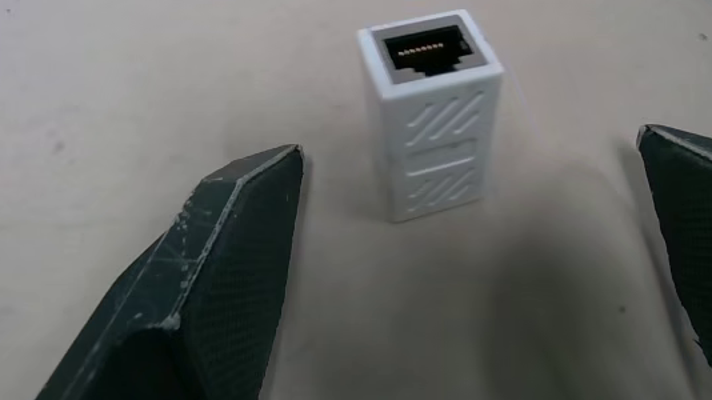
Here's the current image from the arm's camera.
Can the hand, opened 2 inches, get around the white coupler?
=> Yes.
